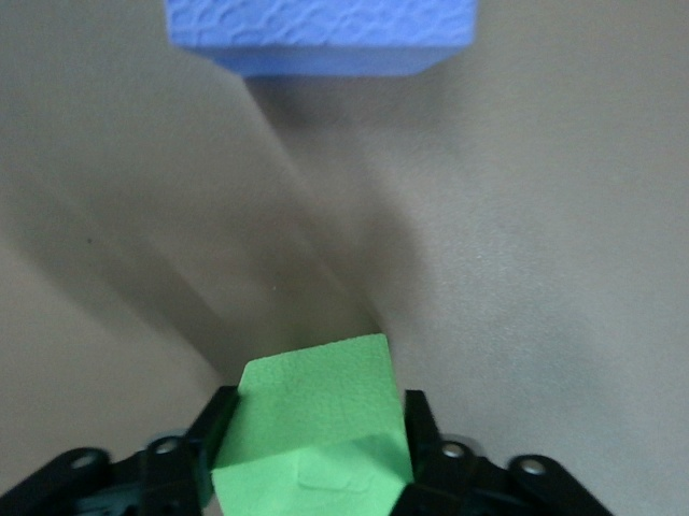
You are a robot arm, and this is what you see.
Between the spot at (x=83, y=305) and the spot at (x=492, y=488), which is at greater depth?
the spot at (x=83, y=305)

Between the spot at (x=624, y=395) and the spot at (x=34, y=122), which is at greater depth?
the spot at (x=624, y=395)

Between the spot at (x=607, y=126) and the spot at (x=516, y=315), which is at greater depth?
the spot at (x=516, y=315)

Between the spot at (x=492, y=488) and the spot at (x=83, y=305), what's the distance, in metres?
0.162 m

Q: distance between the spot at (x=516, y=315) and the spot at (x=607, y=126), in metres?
0.078 m

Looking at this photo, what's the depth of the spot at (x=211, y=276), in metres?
0.164 m

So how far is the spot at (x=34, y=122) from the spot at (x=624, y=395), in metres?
0.261 m

